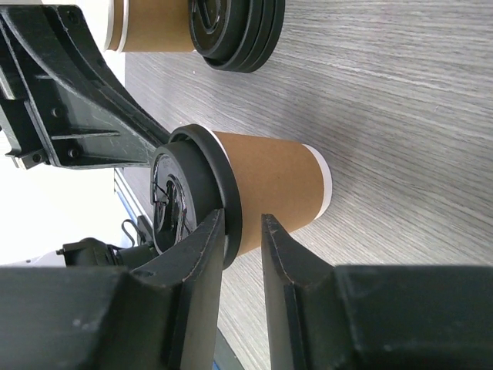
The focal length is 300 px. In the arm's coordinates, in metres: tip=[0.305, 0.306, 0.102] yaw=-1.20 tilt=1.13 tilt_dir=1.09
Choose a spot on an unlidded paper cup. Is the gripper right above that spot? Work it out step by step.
Unlidded paper cup: pixel (148, 26)
Going straight down, the gripper lands at: (242, 221)
Gap right in the picture ≈ -0.167 m
Gap up in the picture ≈ 0.143 m
Picture right, in the arm's axes = (cos(yaw), sin(yaw)) = (cos(-1.20), sin(-1.20)) = (0.362, -0.932)
Picture up, in the arm's axes = (-sin(yaw), cos(yaw)) = (0.932, 0.362)
Move = gap right * picture right + gap up * picture up = -0.167 * (0.362, -0.932) + 0.143 * (0.932, 0.362) = (0.073, 0.207) m
Goal = tip + move = (0.305, 0.306) + (0.073, 0.207) = (0.378, 0.513) m
Length of the move = sqrt(0.073^2 + 0.207^2) = 0.219 m
Lined up (within 0.02 m)? 0.219 >= 0.02, so no
